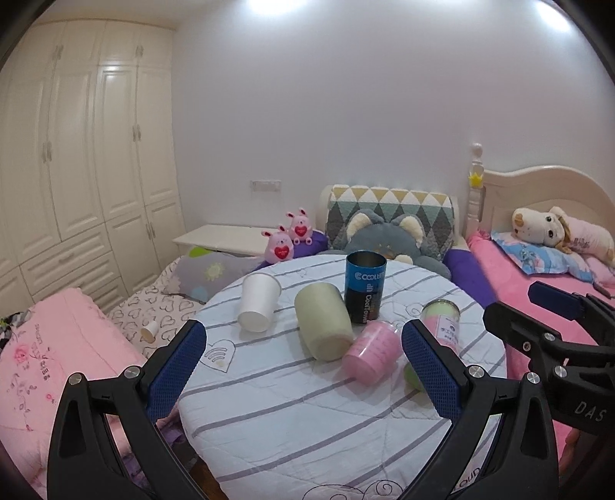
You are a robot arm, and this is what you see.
1. How wide does the hand have to open to take the white paper cup near column 258, row 303?
[1] 4 centimeters
[2] 6 centimeters
[3] 9 centimeters
2
2. Tell me if the blue Cooltime can near column 364, row 287 would slide into a 3 centimeters opening without touching the sides.
[1] Yes
[2] No
2
3. From this vantage point, how far off is the white paper cup near column 258, row 303?
[1] 37 centimeters
[2] 19 centimeters
[3] 5 centimeters
[4] 9 centimeters
1
4. Is the small pink cup near column 371, row 358 nearer the camera than the blue Cooltime can near column 364, row 287, or is it the reverse?
[1] the small pink cup
[2] the blue Cooltime can
1
5. camera to the grey cat plush distance pls
[1] 52 centimeters
[2] 100 centimeters
2
6. The striped cloth or the pink labelled can near column 442, row 323: which one is farther away from the camera?
[1] the striped cloth
[2] the pink labelled can
2
7. Looking at this picture, how long is the blue Cooltime can near column 364, row 287?
[1] 13 centimeters
[2] 6 centimeters
1
